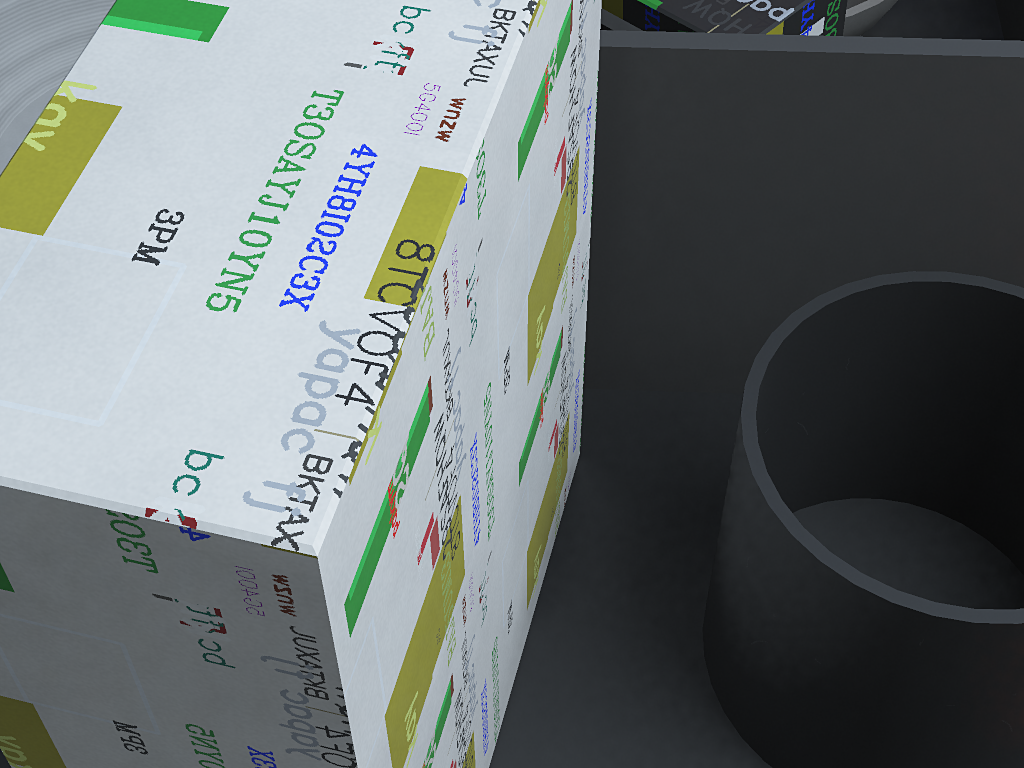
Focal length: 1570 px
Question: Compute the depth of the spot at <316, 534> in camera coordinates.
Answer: Roughly 18.1 centimeters

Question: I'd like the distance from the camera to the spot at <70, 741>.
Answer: Roughly 24.5 centimeters

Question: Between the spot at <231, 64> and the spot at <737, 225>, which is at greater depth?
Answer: The spot at <737, 225>

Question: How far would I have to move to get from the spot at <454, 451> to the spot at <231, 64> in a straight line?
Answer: Roughly 6.8 centimeters

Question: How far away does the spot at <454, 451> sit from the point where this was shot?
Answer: Roughly 24.8 centimeters

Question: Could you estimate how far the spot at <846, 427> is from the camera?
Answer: Roughly 38.2 centimeters

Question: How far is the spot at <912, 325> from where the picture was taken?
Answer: Roughly 35.3 centimeters

